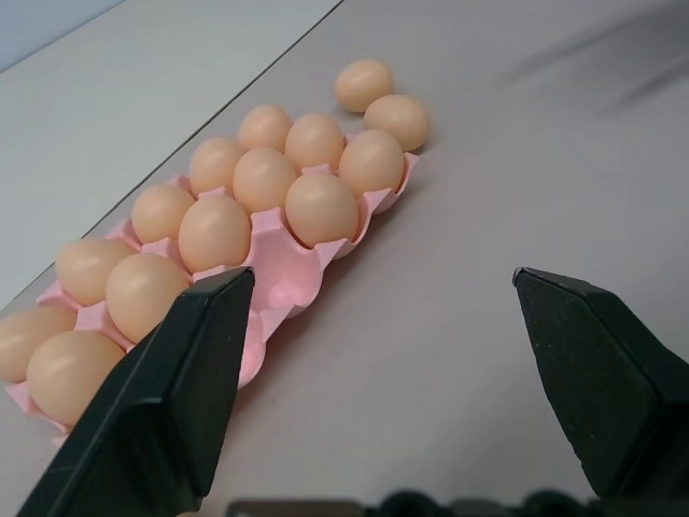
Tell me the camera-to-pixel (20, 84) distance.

around 484 millimetres

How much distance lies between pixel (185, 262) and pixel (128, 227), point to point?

around 56 millimetres

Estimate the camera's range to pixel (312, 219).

around 206 millimetres

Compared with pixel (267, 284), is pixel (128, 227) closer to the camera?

no

